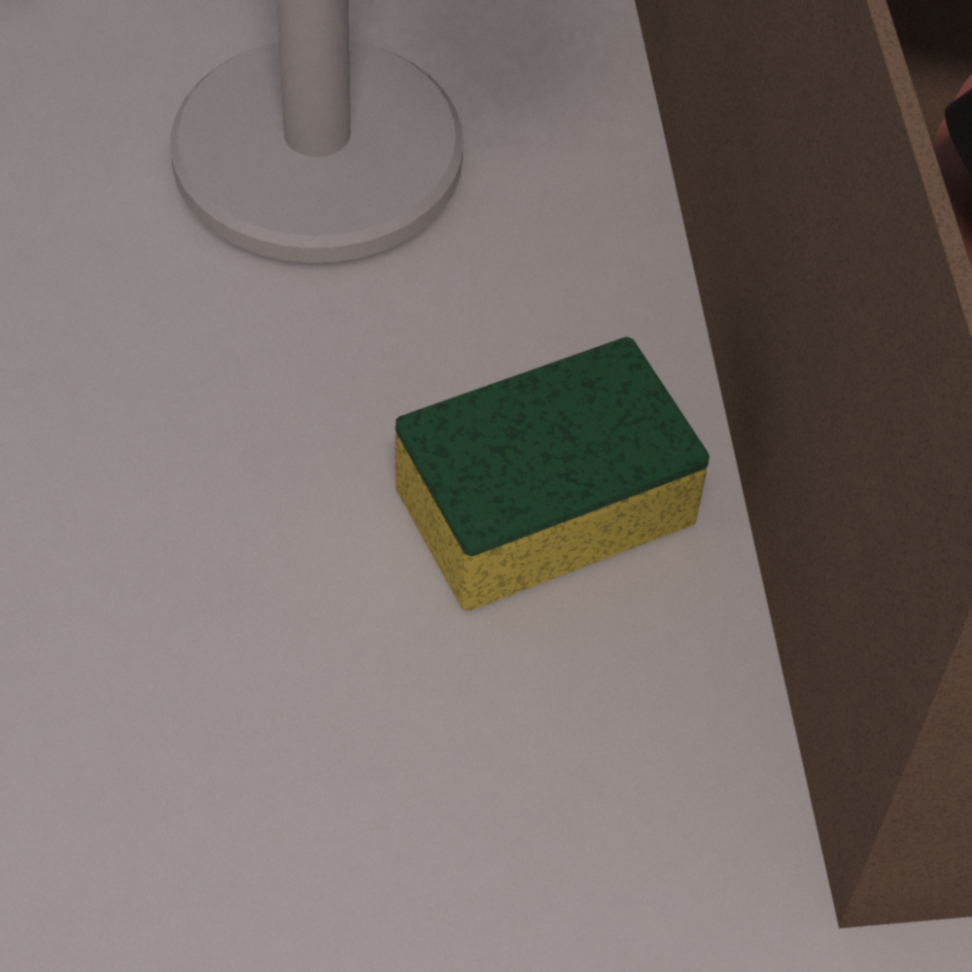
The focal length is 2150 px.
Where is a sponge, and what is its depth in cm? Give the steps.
Position in the image: (548, 471)
Endpoints: (413, 521), (684, 417)
Span in the image = √((684 − 413)² + (521 − 417)²) = 290 px
True span ≈ 9.4 cm
Distance = focal length × true span / span in the image = 2150 × 9.4 / 290 = 69.7 cm
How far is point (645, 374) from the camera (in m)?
0.696
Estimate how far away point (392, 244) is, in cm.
77.0
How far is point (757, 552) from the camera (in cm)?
70.1
